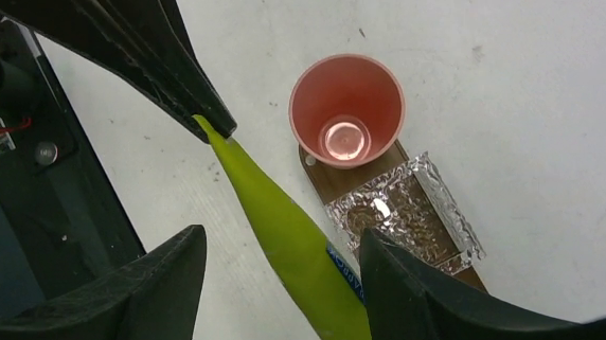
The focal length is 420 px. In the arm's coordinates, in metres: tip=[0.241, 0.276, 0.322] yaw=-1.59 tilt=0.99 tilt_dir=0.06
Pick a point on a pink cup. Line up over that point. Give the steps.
Pink cup: pixel (346, 104)
Spot straight below the gripper: (280, 237)
Gap right in the image ≈ 0.030 m
Gap up in the image ≈ 0.131 m
Image right, in the arm's axes = (cos(yaw), sin(yaw)) = (cos(-1.59), sin(-1.59)) = (-0.019, -1.000)
Image up, in the arm's axes = (-sin(yaw), cos(yaw)) = (1.000, -0.019)
Move = gap right × image right + gap up × image up = 0.030 × (-0.019, -1.000) + 0.131 × (1.000, -0.019) = (0.130, -0.032) m
Goal = tip + move = (0.241, 0.276) + (0.130, -0.032) = (0.371, 0.244) m
Length of the move = √(0.130² + (-0.032)²) = 0.134 m
Lined up to begin with (within 0.02 m)? 0.134 ≥ 0.02, so no
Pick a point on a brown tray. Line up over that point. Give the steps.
Brown tray: pixel (332, 183)
Spot straight below the gripper: (280, 237)
Gap right in the image ≈ 0.015 m
Gap up in the image ≈ 0.054 m
Image right, in the arm's axes = (cos(yaw), sin(yaw)) = (cos(-1.59), sin(-1.59)) = (-0.019, -1.000)
Image up, in the arm's axes = (-sin(yaw), cos(yaw)) = (1.000, -0.019)
Move = gap right × image right + gap up × image up = 0.015 × (-0.019, -1.000) + 0.054 × (1.000, -0.019) = (0.054, -0.016) m
Goal = tip + move = (0.241, 0.276) + (0.054, -0.016) = (0.295, 0.260) m
Length of the move = √(0.054² + (-0.016)²) = 0.056 m
Lined up to begin with (within 0.02 m)? 0.056 ≥ 0.02, so no
